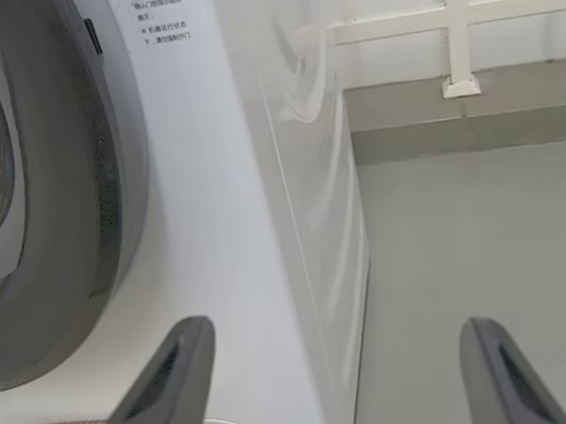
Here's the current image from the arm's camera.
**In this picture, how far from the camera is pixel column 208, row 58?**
It's roughly 37.5 cm from the lens.

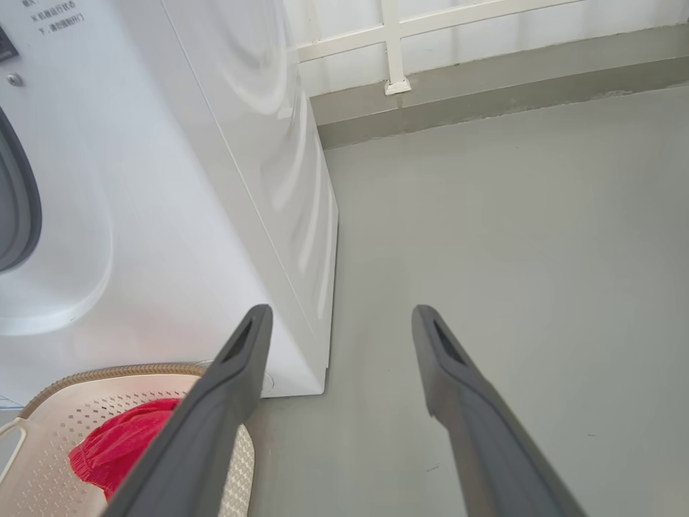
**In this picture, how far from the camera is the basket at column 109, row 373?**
It's roughly 40.3 cm from the lens.

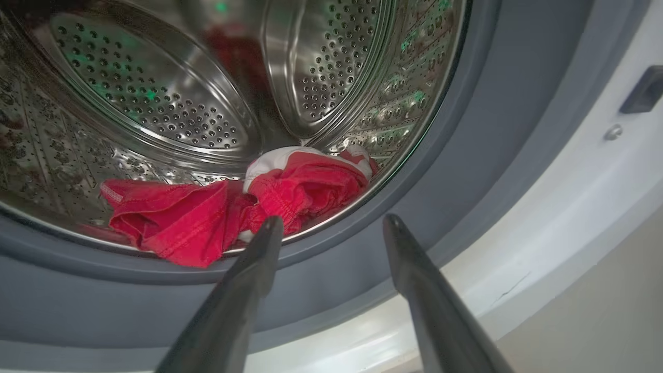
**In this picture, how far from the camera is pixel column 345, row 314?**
It's roughly 15.8 cm from the lens.

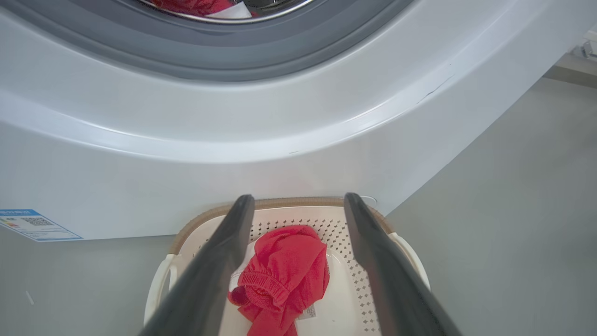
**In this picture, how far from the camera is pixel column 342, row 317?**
It's roughly 36.6 cm from the lens.

